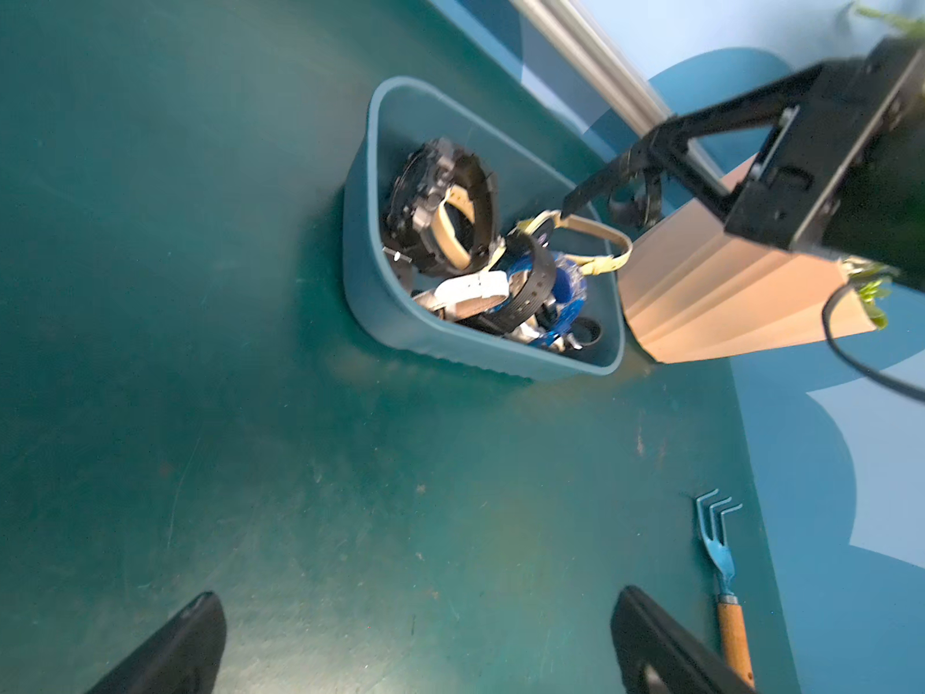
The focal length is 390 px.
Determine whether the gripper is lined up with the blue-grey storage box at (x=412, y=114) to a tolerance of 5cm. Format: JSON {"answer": false}
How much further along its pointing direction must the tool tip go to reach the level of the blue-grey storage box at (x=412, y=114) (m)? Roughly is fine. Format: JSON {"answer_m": 0.23}
